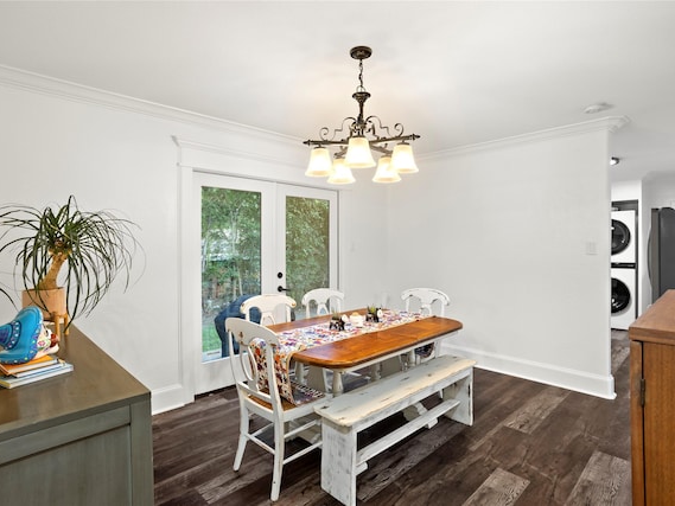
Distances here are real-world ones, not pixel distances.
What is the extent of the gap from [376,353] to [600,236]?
244 cm

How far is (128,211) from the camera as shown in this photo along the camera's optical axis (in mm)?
2708

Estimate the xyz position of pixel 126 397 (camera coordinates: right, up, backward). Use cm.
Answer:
(-55, -38, -97)

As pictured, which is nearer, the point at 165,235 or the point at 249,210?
the point at 165,235

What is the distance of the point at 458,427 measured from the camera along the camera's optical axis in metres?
2.64

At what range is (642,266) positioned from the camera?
5515mm

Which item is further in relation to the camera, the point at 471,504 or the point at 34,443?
the point at 471,504

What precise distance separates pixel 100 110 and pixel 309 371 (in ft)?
7.64

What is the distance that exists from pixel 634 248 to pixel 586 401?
349 centimetres

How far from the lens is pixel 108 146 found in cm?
262

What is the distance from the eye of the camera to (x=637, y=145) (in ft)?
12.7

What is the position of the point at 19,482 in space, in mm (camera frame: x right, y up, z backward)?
(-720, -521, -843)

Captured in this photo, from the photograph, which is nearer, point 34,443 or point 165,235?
point 34,443

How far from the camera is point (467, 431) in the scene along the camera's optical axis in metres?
2.57

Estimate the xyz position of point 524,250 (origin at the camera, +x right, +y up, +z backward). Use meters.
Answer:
(1.82, 0.02, -3.68)

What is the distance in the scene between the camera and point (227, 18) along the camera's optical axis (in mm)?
1716

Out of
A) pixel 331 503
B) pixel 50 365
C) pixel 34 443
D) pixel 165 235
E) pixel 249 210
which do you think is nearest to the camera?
pixel 34 443

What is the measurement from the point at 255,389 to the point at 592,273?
2.98 meters

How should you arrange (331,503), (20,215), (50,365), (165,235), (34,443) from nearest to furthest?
(34,443)
(50,365)
(331,503)
(20,215)
(165,235)

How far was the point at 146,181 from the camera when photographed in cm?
279

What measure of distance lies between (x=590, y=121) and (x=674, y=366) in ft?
9.71

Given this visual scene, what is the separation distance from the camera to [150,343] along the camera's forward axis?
2824 millimetres

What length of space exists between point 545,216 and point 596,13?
2147mm
